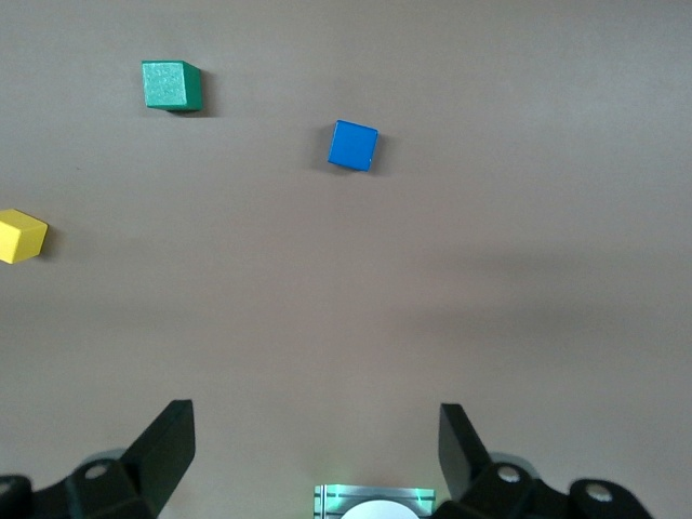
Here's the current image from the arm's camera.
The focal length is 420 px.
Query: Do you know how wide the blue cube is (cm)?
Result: 5.3cm.
